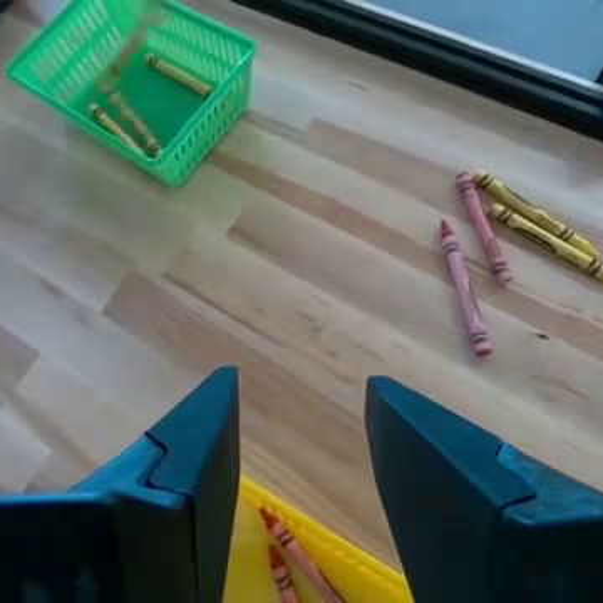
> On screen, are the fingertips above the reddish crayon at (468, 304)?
No
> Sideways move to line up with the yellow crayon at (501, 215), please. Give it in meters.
0.142m to the right
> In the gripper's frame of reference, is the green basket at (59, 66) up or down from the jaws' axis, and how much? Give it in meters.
0.079m up
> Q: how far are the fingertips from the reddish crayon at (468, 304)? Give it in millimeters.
253mm
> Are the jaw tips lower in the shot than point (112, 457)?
No
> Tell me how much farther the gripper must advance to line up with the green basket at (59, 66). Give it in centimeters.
35.1cm
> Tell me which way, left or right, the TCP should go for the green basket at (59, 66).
Left
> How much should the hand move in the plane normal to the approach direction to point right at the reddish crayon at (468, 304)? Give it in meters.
0.114m to the right, 0.063m down
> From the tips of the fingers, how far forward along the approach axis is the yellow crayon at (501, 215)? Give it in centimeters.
25.3cm
